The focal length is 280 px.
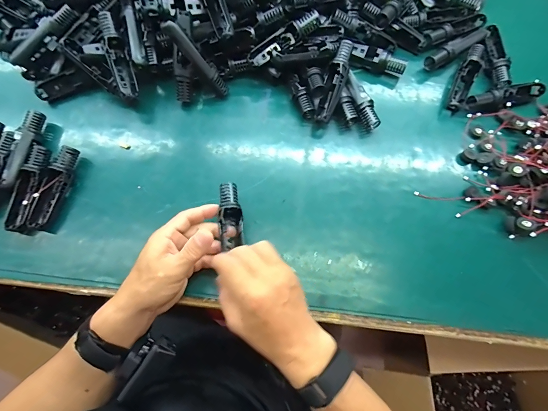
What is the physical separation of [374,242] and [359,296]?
78mm

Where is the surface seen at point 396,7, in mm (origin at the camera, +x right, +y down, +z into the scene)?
(185, -300, 427)

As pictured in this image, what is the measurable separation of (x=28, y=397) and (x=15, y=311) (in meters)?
0.783

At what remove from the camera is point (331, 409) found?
10.85 inches

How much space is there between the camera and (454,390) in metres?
0.881

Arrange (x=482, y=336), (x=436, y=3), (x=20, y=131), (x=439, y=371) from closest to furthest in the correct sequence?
(x=482, y=336)
(x=20, y=131)
(x=436, y=3)
(x=439, y=371)

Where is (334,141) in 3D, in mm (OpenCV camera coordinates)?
(97, -102, 454)

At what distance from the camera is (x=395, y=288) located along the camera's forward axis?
0.377m

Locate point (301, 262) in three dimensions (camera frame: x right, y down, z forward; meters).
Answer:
(0.038, 0.076, 0.378)

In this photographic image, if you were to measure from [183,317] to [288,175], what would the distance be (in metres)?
0.334

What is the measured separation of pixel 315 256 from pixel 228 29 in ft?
1.114

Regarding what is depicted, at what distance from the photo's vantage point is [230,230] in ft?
1.200

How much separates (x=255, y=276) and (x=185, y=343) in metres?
0.269

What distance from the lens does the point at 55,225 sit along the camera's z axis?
39.6 centimetres

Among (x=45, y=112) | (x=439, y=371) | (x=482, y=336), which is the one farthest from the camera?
(x=439, y=371)

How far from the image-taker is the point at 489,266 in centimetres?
38.9

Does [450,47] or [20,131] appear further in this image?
[450,47]

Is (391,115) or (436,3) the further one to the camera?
(436,3)

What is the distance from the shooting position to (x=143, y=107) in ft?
1.518

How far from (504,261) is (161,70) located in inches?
22.70

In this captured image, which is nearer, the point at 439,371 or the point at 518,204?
the point at 518,204

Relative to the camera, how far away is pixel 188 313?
0.546m

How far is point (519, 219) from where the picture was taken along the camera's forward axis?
39.1 centimetres
